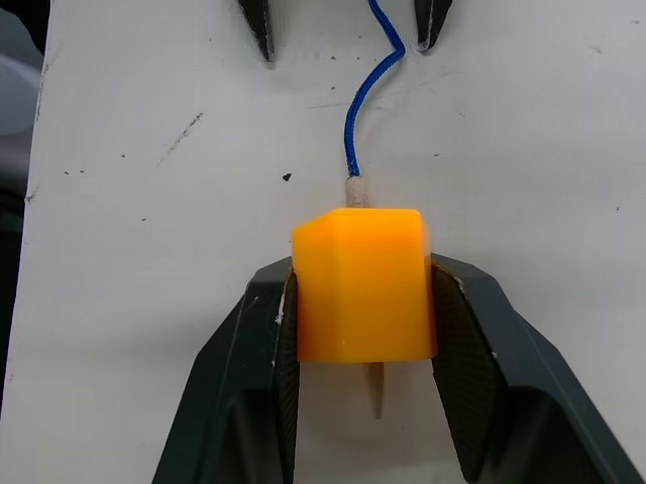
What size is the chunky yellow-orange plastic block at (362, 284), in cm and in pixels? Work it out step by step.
True size: about 2.9 cm
Endpoints: (359, 209), (367, 361)
Apparent size = sqrt((367 - 359)^2 + (361 - 209)^2) = 152 px
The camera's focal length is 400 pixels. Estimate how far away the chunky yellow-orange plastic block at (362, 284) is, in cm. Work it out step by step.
Depth = focal length * true size / apparent size = 400 * 2.9 / 152 = 7.6 cm
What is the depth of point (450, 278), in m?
0.076
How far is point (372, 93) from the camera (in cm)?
11.6
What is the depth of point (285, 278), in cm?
8.0
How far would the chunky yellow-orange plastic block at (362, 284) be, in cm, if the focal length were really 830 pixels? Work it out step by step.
Depth = focal length * true size / apparent size = 830 * 2.9 / 152 = 15.8 cm
